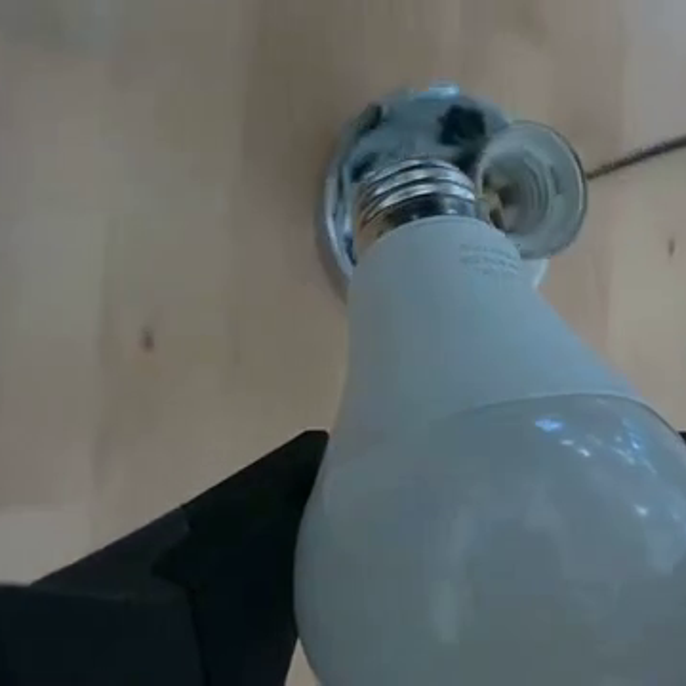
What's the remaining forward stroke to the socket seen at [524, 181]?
10.1 cm.

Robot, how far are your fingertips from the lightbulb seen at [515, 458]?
4.1 cm.

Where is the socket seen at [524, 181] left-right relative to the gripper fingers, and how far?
Right by 1.7 cm.

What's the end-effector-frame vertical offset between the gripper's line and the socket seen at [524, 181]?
Up by 3.6 cm.

